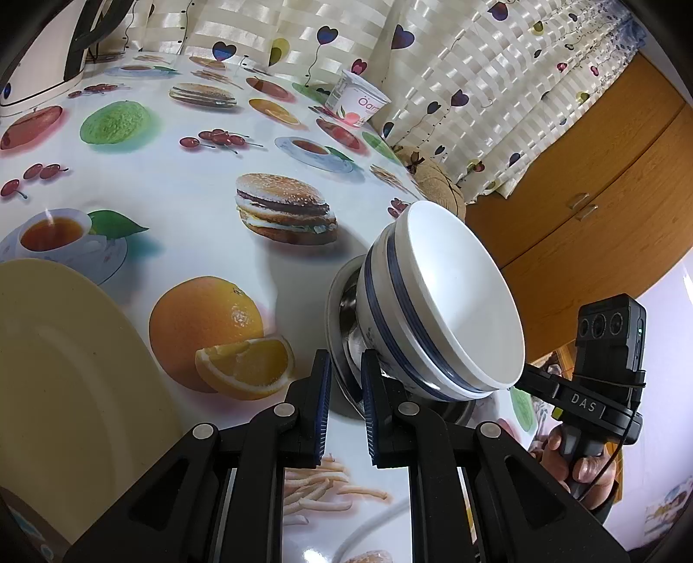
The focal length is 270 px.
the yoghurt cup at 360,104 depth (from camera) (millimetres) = 395
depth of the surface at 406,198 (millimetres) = 371
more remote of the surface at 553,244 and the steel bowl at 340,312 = surface at 553,244
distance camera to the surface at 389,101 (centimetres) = 41
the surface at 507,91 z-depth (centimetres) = 57
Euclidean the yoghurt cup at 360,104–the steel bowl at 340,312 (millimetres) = 431
